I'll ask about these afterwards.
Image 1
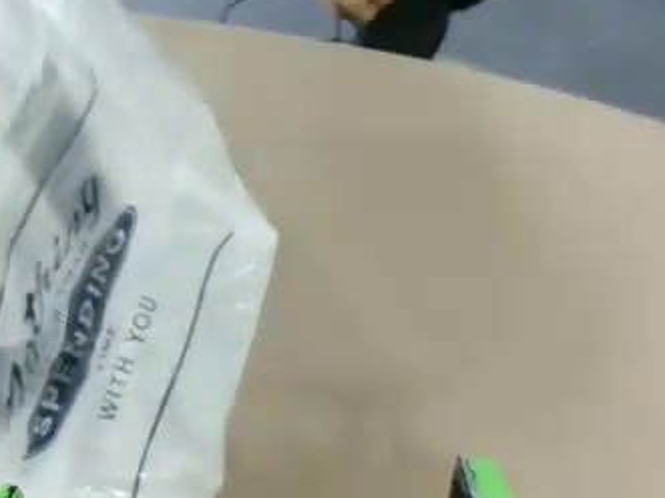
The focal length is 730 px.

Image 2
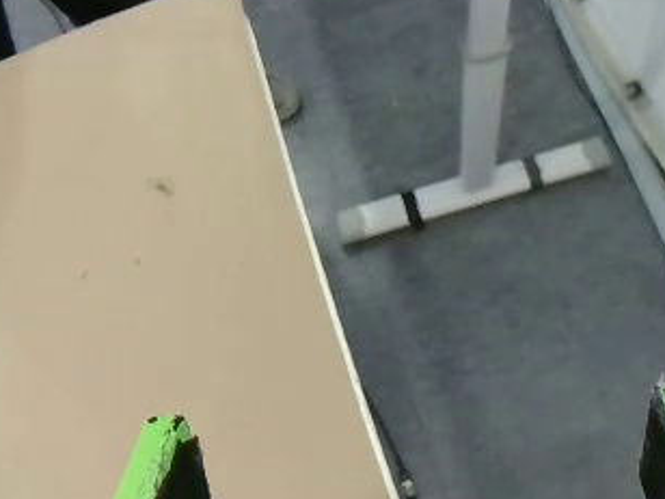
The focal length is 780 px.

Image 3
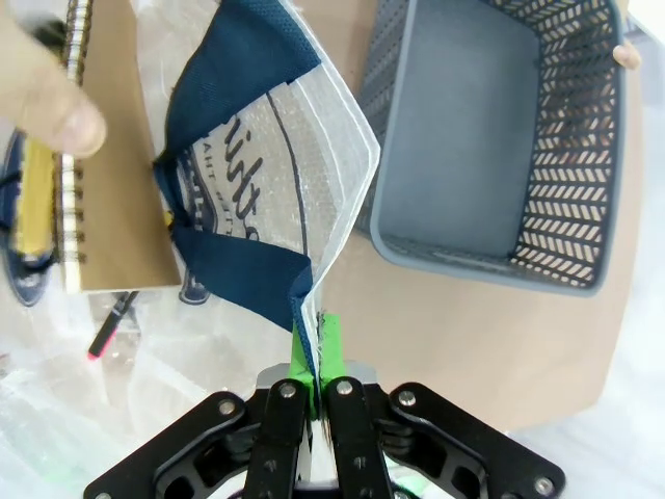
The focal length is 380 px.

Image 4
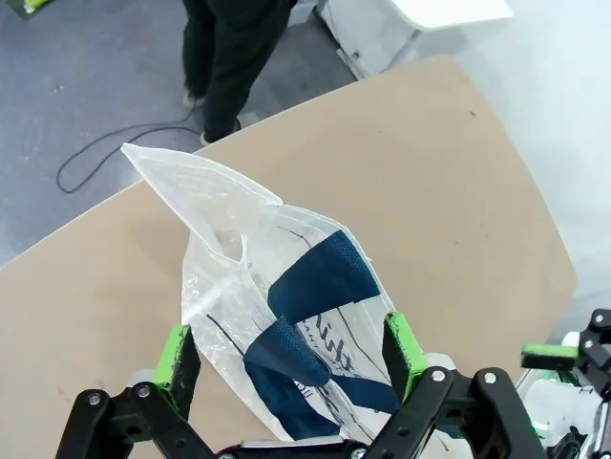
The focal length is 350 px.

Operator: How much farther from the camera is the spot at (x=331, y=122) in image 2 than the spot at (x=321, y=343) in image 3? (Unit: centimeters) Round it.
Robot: 143 centimeters.
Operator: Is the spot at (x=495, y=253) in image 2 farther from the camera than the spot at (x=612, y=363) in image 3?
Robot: Yes.
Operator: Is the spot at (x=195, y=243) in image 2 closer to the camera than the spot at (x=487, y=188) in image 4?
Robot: Yes.
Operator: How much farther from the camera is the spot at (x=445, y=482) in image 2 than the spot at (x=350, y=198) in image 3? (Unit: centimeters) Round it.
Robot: 116 centimeters.
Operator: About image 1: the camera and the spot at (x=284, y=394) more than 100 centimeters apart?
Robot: No.
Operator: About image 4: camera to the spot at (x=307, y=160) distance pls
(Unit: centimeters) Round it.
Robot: Approximately 46 centimeters.
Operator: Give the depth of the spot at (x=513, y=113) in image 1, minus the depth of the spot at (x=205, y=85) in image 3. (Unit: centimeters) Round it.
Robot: 38 centimeters.
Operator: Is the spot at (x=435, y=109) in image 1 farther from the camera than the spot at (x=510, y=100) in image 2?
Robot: No.
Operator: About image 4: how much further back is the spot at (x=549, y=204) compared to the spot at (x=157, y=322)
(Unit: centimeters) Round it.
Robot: Approximately 83 centimeters.
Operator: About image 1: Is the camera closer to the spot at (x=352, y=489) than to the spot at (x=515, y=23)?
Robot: Yes.
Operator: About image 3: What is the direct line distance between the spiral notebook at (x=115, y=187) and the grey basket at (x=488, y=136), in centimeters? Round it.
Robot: Approximately 36 centimeters.
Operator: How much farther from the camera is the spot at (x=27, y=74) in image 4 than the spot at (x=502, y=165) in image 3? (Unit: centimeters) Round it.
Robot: 78 centimeters.
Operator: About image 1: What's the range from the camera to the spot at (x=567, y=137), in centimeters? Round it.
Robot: Approximately 53 centimeters.
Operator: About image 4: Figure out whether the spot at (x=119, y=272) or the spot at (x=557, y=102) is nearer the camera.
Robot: The spot at (x=119, y=272).
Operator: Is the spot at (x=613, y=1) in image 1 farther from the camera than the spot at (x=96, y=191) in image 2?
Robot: Yes.
